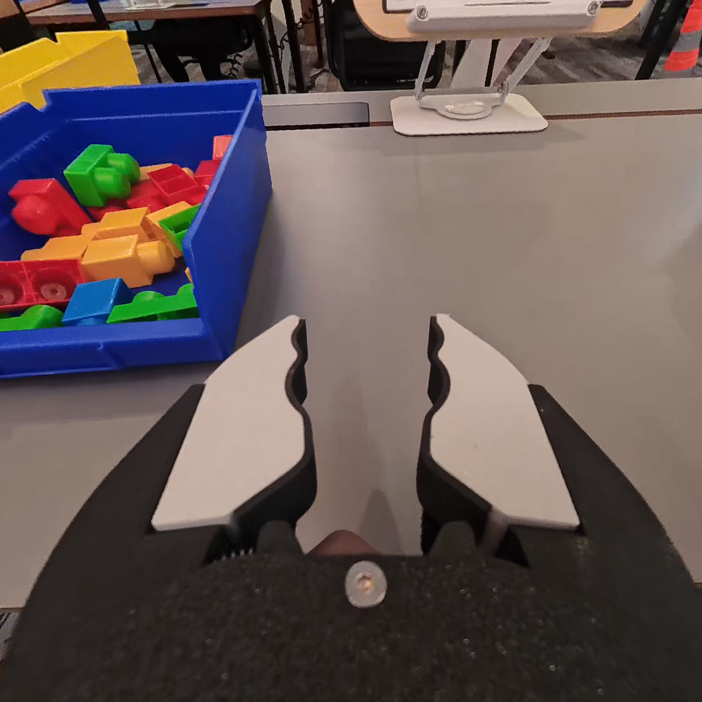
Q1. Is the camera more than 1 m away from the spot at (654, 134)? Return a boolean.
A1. False

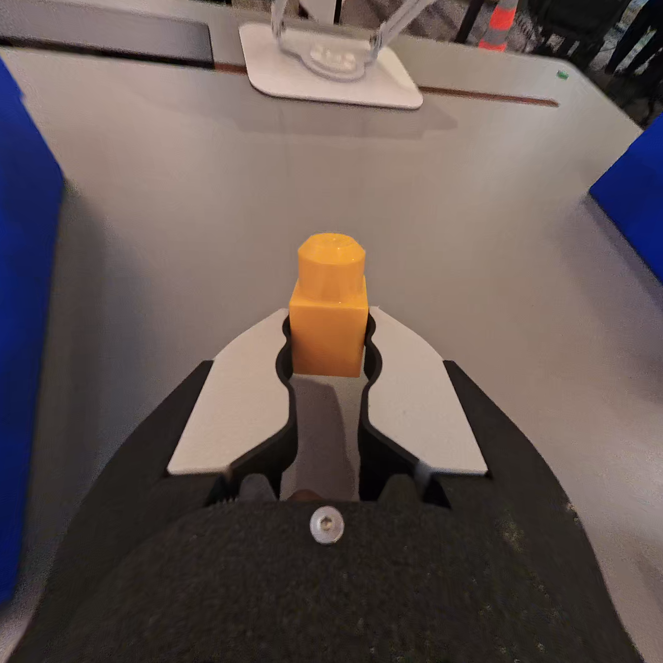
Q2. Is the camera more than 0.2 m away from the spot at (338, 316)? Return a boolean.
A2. False

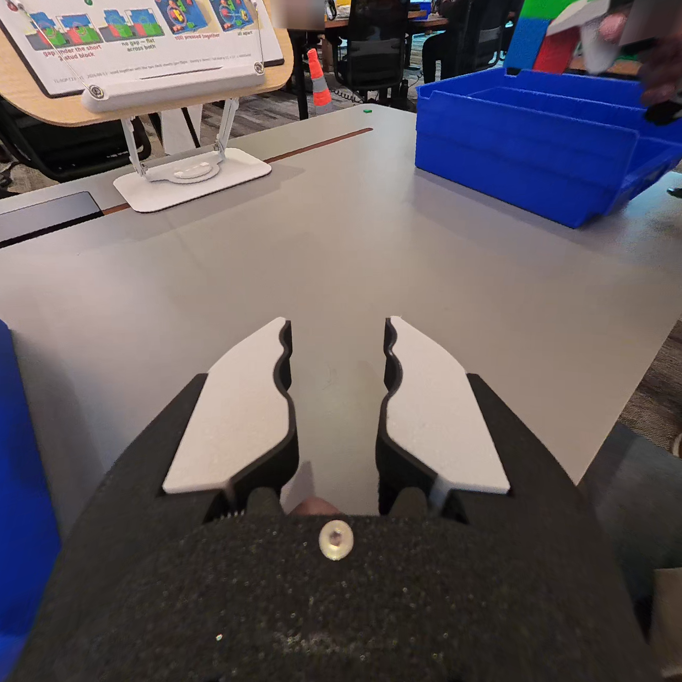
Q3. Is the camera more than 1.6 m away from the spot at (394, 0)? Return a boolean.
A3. True

